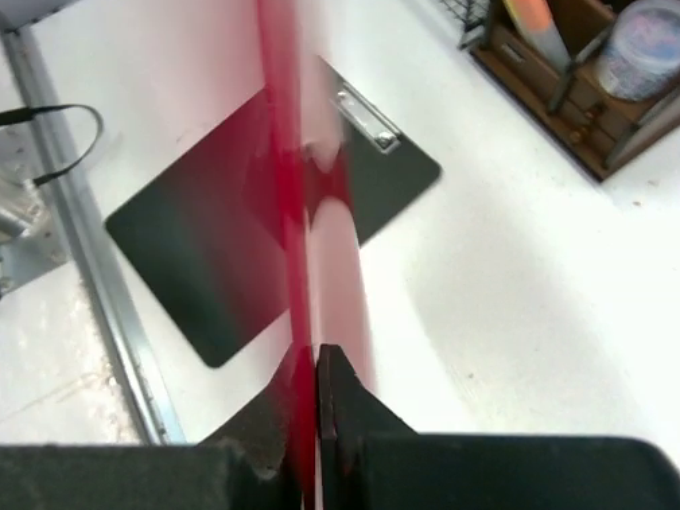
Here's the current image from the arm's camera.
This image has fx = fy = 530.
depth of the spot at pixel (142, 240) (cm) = 56.0
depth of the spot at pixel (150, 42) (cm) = 64.3
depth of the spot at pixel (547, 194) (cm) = 52.7
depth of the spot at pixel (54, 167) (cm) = 60.0
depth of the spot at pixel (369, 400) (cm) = 10.0
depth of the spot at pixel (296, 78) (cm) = 60.4
